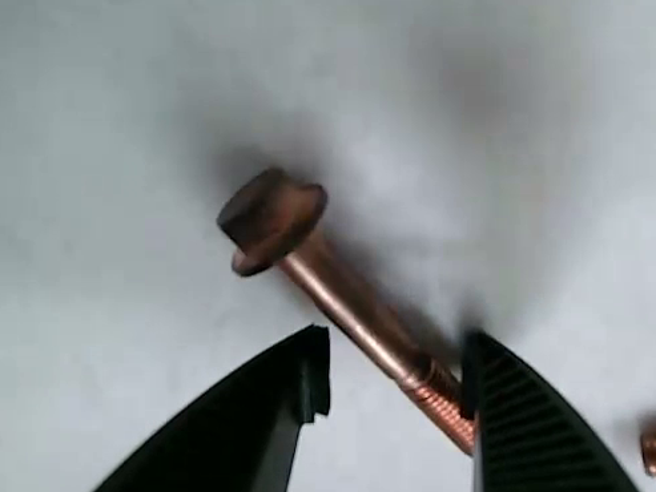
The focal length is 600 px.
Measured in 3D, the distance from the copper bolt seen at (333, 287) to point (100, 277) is 6.0 centimetres.
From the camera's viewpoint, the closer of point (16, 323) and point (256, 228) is point (256, 228).
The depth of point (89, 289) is 14.9 centimetres.
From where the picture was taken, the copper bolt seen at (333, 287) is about 12.3 centimetres away.
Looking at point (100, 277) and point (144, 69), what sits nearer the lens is point (144, 69).
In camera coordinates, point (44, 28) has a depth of 11.7 centimetres.
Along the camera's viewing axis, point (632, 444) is 13.4 centimetres out.
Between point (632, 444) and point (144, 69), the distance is 13.2 centimetres.
